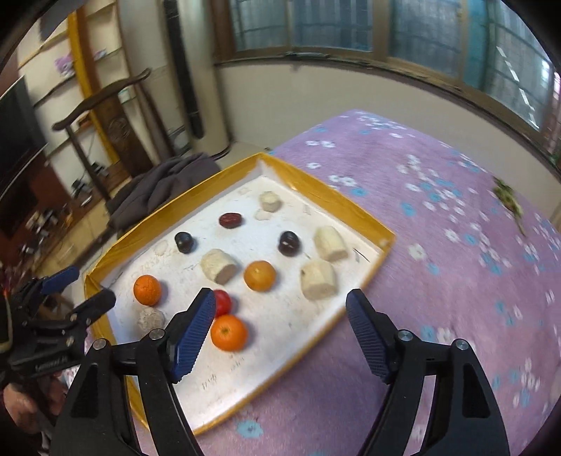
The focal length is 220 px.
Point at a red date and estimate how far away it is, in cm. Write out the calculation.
Location: (230, 220)
Opposite edges: (218, 220), (242, 220)
Apparent span = 242 - 218 = 24 px
Physical span ≈ 3.0 cm
Distance = focal length × physical span / apparent span = 220 × 3.0 / 24 = 27.5 cm
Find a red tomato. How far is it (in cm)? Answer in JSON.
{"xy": [223, 298], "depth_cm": 19.1}
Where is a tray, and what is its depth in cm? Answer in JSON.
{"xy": [285, 325], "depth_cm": 19.7}
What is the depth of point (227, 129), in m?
1.97
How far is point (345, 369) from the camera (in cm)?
16.5
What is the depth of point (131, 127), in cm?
61.8
